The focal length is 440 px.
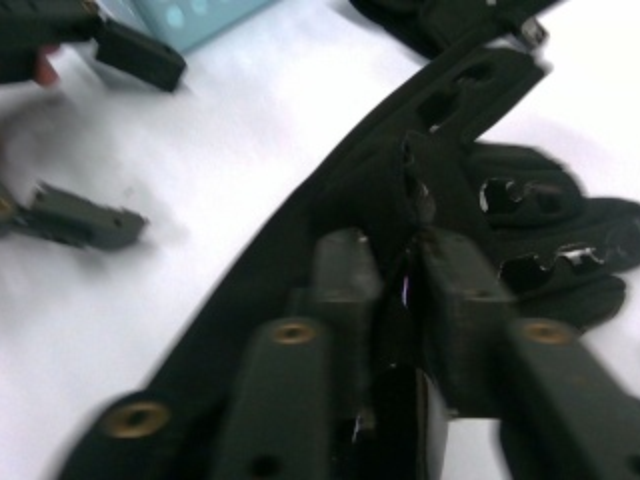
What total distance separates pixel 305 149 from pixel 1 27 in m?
0.130

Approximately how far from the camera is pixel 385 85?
0.698ft

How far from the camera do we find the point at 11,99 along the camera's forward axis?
256mm

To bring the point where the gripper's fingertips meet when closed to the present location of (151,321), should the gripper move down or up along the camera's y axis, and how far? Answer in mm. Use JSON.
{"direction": "down", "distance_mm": 26}

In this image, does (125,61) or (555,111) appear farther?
(125,61)

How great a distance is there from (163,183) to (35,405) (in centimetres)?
10.2

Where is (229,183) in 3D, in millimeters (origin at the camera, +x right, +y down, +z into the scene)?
(-41, -26, 202)

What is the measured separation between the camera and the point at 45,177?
224mm

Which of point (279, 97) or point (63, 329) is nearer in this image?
point (63, 329)

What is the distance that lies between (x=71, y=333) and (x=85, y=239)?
0.039m

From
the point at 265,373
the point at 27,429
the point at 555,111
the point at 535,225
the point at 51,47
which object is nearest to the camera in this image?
the point at 265,373

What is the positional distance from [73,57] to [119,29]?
67mm

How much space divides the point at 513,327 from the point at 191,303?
0.451 ft

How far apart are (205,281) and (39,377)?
0.232 ft

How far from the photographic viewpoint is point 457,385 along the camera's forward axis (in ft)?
0.235

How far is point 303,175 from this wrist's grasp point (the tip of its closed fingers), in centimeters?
9.6

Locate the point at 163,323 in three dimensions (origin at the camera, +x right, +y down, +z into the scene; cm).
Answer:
(-6.1, 3.3, 17.6)

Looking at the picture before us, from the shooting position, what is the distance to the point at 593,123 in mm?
181

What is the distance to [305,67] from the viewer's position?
22.9cm

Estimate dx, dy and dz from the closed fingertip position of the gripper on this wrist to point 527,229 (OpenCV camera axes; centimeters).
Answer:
(4.4, -1.0, 1.4)

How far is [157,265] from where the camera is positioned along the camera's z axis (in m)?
0.189

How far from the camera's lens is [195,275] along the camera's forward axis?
0.601 ft

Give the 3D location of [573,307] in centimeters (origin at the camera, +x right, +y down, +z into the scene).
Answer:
(7.6, 2.0, 12.4)

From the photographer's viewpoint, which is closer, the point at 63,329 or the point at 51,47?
the point at 63,329

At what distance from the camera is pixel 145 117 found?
232mm

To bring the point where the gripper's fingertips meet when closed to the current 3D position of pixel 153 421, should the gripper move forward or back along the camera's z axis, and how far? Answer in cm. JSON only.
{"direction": "back", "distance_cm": 5.3}

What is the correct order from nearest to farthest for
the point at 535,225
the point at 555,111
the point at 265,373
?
the point at 265,373 → the point at 535,225 → the point at 555,111
